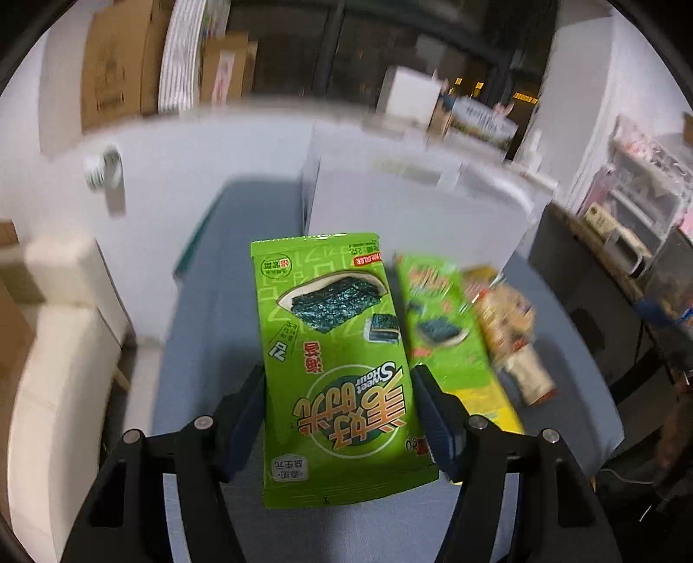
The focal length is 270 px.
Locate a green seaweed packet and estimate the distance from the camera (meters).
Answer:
(329,347), 0.114 meters

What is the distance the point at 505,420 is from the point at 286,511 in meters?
0.185

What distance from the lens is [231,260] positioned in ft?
0.913

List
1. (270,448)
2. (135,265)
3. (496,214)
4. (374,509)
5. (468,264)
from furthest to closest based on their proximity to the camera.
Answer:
(135,265) > (468,264) > (496,214) > (374,509) > (270,448)

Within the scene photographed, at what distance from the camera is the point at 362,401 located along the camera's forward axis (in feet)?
0.343

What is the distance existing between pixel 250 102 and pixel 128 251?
0.493 meters

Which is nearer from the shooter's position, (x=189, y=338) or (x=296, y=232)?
(x=189, y=338)

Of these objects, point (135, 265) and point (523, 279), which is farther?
point (135, 265)

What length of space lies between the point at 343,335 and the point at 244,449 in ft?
0.208

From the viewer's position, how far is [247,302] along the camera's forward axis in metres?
0.242

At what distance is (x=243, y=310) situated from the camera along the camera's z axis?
0.769 ft

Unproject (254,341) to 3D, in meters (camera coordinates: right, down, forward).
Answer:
(-0.073, 0.035, 0.214)

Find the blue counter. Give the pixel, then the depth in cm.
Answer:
(208,312), 22.3 cm

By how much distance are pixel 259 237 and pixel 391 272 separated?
0.169 m

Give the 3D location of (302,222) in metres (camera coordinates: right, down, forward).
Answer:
(-0.054, -0.107, 0.358)

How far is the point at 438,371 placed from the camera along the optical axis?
194 mm

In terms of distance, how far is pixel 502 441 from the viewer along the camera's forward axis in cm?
6.4

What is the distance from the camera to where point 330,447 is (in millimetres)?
95

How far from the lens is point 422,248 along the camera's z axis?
30.2 cm
